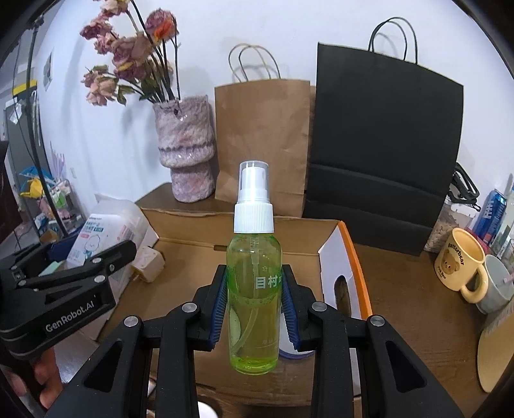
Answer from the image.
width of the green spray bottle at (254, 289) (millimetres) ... 30
